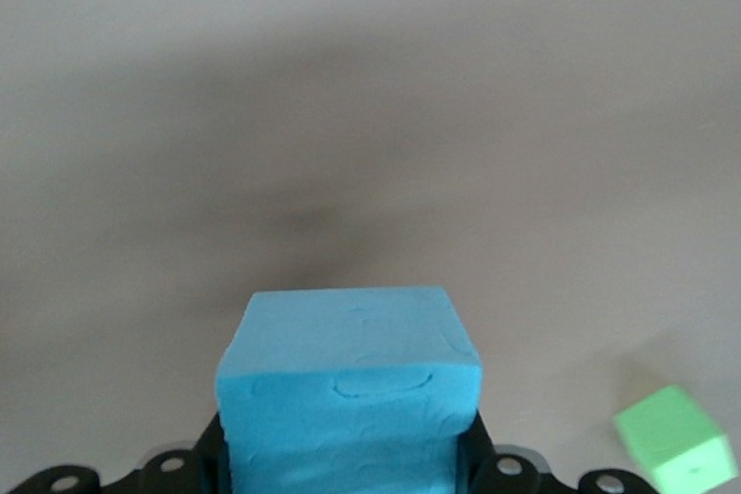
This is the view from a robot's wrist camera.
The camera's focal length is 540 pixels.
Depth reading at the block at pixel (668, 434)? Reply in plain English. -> Relative to the camera, the block at pixel (668, 434) sits at a depth of 444 mm.
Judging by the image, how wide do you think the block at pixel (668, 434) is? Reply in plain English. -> The block at pixel (668, 434) is roughly 69 mm across.
